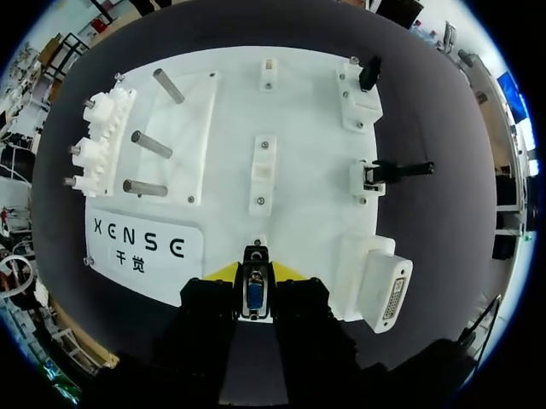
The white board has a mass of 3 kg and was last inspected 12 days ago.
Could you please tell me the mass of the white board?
3 kg
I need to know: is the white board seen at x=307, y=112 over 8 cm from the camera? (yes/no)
Yes.
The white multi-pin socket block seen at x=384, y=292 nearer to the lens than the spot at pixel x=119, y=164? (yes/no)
Yes.
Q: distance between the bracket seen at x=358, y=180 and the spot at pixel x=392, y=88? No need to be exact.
14 cm.
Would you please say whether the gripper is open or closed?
Closed, holding a blue-ended connector
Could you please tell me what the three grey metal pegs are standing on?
The three grey metal pegs are standing on a white plate fixed to the white board.
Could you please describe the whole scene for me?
A white board with metal pegs, white fixtures and black connectors lies on a dark grey surface, seen through a wide-angle lens. A black gripper with yellow parts reaches in from the bottom, holding a small connector with a blue end. A cluttered room is visible around the edges.
